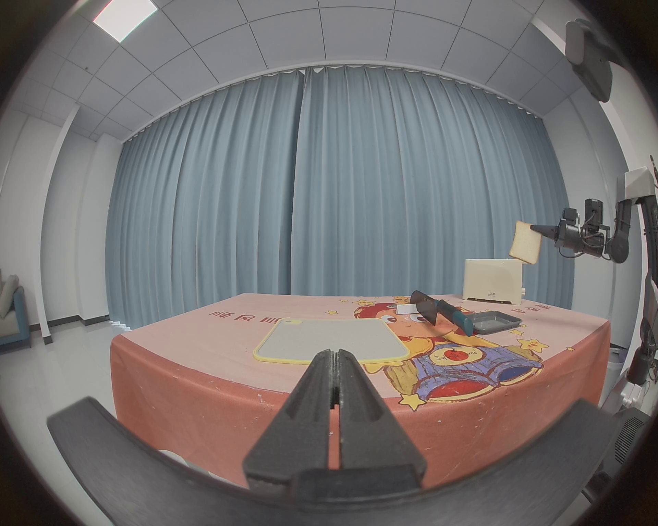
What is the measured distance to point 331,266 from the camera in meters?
1.220

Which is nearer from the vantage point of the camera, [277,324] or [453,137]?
[277,324]

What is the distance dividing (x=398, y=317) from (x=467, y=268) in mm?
379

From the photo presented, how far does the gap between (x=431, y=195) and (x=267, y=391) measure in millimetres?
1398

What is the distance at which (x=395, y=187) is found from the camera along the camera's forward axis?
45.86 inches

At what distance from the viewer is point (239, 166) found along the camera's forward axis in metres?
1.231

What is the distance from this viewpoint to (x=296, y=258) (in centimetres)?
118.7

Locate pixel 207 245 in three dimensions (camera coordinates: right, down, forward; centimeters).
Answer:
(-99.7, -13.8, 128.7)

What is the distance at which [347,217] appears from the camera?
3.893 feet

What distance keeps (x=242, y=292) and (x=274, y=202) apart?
712 mm

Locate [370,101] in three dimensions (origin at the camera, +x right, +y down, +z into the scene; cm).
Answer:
(34.8, -136.7, 116.5)

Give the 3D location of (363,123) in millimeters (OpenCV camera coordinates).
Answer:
(270, -1099, 1175)

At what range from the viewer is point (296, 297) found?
0.705 m

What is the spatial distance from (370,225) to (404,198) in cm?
31.9

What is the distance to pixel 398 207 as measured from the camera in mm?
1160

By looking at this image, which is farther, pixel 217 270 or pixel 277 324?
pixel 217 270

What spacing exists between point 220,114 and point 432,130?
6.416 feet

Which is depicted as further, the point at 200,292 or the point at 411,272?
the point at 200,292

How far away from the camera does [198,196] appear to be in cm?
128.4

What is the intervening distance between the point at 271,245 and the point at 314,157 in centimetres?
72.6

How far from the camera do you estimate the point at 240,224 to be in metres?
1.252
